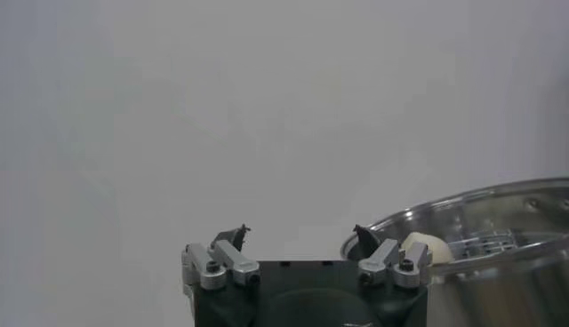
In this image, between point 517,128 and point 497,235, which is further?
point 517,128

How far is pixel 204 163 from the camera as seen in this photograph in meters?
0.629

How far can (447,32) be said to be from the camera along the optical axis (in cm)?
77.8

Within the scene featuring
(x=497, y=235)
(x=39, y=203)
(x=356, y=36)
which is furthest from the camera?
(x=356, y=36)

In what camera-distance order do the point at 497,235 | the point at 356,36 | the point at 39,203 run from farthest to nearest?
the point at 356,36, the point at 39,203, the point at 497,235

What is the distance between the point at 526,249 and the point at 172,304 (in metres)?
0.599

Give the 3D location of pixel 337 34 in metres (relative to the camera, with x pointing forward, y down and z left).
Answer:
(0.720, -0.322, -0.127)

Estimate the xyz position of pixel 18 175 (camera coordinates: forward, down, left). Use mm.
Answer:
(570, 21, 528)

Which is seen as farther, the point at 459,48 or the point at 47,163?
the point at 459,48

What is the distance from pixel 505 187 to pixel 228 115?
519 mm

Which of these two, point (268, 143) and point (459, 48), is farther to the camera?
point (459, 48)

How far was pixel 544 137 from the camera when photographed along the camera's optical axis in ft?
2.581

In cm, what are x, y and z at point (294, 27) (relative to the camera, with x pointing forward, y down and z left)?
(70.1, -32.9, -2.1)

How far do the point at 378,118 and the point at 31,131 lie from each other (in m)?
0.747

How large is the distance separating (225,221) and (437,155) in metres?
0.537

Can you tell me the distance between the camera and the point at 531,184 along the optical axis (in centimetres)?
38.5

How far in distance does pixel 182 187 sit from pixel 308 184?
0.891 ft

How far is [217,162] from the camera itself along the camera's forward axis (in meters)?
0.633

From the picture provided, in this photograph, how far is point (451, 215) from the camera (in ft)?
1.489

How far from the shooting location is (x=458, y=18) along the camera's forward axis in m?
0.792

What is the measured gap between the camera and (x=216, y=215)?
622 mm

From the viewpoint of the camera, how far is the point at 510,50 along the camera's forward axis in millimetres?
808

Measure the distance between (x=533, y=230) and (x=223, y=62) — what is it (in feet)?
2.082
